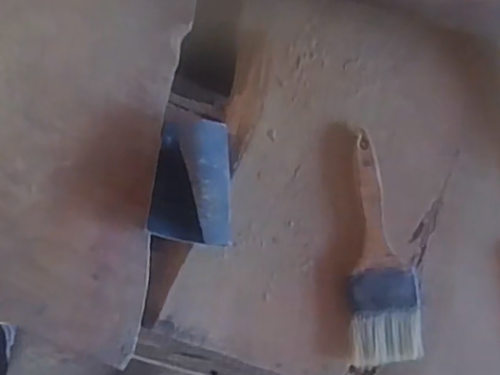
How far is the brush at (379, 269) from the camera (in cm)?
50.8
